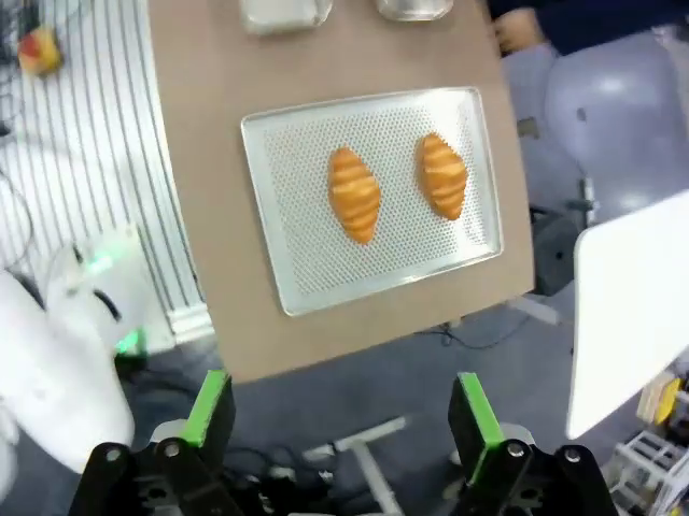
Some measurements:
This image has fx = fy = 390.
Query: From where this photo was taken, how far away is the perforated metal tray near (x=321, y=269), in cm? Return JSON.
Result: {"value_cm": 59.7}
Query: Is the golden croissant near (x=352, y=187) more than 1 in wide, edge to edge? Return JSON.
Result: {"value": true}
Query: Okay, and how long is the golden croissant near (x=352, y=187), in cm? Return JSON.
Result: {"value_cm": 13.0}
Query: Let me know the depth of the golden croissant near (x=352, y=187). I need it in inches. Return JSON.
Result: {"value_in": 21.4}
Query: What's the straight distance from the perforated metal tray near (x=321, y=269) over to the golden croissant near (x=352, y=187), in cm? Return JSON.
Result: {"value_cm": 13.7}
